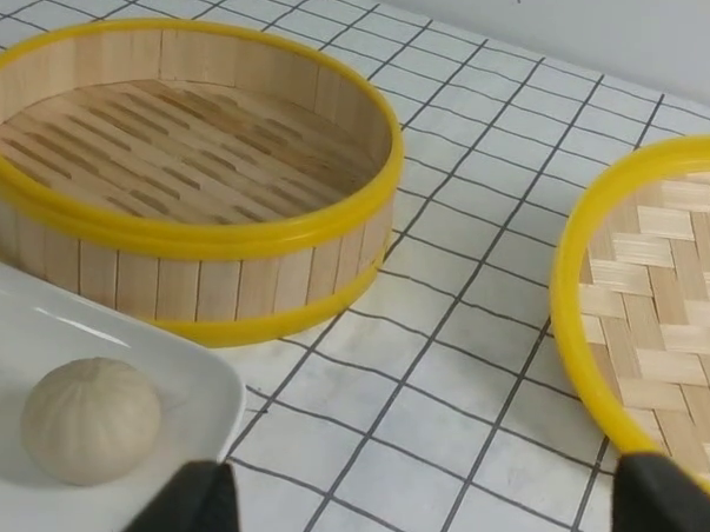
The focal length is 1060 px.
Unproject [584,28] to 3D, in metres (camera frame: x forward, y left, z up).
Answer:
(0.813, -0.175, 0.181)

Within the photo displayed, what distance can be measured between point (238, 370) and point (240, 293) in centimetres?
3.5

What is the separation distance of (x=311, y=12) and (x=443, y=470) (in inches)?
18.61

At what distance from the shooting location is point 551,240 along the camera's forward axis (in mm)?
613

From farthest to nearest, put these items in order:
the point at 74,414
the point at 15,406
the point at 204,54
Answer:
the point at 204,54 → the point at 15,406 → the point at 74,414

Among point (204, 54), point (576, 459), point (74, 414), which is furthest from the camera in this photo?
point (204, 54)

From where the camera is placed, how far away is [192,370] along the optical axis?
17.99 inches

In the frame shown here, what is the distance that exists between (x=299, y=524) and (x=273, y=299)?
11.6 centimetres

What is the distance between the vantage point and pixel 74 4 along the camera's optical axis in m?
0.77

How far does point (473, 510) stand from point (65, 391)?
169 millimetres

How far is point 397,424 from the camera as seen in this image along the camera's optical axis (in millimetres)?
472

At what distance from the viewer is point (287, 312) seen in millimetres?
504

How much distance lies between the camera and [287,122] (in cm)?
62.2

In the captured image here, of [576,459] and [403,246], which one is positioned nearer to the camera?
[576,459]

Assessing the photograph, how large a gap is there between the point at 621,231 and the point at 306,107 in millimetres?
197

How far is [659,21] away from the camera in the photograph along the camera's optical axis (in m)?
0.79

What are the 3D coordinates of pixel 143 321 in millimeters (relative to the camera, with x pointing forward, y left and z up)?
(486, 96, -25)

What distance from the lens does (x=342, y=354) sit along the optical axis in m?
0.50

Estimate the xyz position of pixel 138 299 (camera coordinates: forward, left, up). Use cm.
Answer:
(47.9, 9.7, -1.5)

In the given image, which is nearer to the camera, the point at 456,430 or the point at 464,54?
the point at 456,430

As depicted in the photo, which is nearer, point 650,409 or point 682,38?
point 650,409

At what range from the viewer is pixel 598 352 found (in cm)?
50.5

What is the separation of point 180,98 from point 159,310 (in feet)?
0.61
